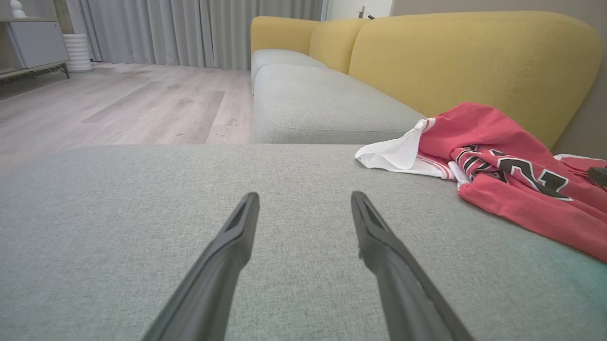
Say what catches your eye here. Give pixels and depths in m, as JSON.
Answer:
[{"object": "yellow backrest", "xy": [473, 62], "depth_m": 0.659}]

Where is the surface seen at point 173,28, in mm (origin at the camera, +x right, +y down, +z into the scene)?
(-1630, -1916, 2804)

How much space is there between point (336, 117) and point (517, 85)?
465 mm

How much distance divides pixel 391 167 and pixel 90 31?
155.60 inches

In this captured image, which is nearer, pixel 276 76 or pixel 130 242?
pixel 130 242

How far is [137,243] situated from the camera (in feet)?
0.604

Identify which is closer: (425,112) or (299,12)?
(425,112)

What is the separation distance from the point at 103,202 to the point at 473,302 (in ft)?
1.109

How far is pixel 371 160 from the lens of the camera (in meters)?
0.327

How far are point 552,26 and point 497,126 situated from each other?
0.495 meters

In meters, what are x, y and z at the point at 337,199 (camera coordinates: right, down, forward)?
(0.037, 0.019, 0.252)

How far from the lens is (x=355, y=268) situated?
18.2 cm

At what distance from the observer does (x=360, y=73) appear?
135.3 cm

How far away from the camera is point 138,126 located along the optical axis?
126.8 centimetres

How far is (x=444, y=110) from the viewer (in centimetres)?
76.2

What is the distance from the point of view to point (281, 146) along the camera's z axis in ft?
1.282

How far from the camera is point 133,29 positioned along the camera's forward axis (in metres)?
2.712

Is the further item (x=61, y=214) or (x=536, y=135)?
(x=536, y=135)
